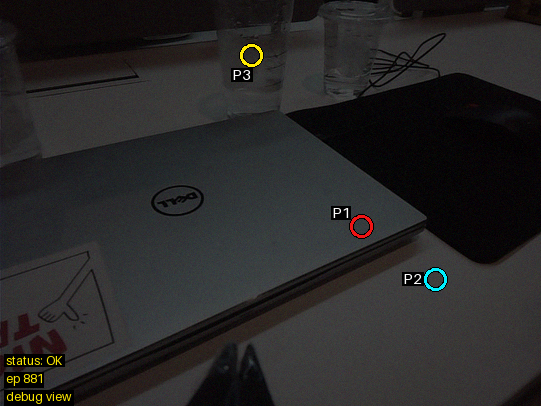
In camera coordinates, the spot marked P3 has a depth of 16 inches.
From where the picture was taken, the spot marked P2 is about 11 inches away.
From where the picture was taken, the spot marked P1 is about 12 inches away.
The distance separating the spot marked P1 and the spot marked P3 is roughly 9 inches.
